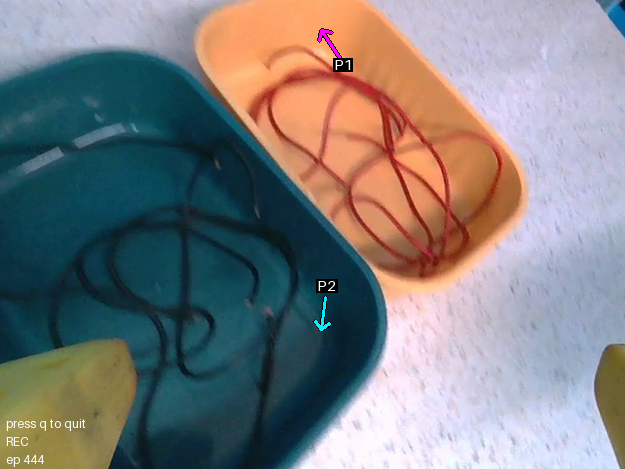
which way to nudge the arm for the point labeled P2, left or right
Left.
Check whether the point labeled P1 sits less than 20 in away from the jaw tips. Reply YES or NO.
YES.
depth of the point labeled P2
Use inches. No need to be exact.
12 in.
